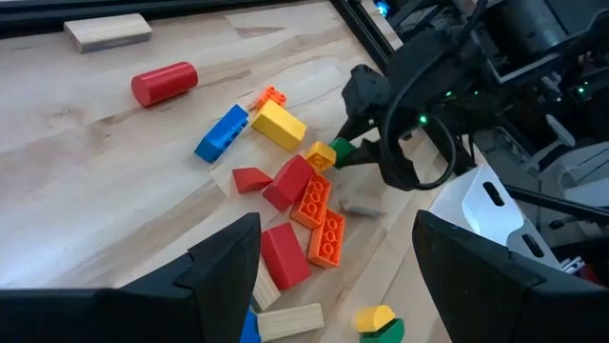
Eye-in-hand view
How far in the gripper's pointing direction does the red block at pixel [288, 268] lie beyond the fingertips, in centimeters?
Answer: The red block at pixel [288, 268]: 16 centimeters.
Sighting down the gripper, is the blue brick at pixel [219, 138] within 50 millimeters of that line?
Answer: no
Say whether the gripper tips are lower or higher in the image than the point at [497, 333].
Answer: The gripper tips are higher in the image.
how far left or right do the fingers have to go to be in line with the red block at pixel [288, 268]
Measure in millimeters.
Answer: 29 millimeters to the left, more or less.
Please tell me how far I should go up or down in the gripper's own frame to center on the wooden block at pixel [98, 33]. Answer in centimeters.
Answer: You'd move 8 centimeters up.
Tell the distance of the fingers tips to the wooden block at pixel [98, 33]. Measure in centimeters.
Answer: My estimate: 33 centimeters.
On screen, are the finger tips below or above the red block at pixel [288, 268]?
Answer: The finger tips appear above the red block at pixel [288, 268] in the picture.
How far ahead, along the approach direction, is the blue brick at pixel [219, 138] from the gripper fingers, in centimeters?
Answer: 21 centimeters more.
